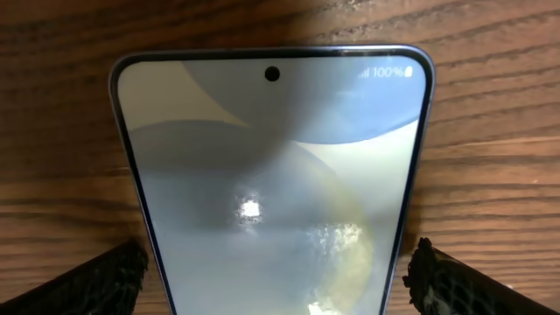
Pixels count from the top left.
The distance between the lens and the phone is 3in.
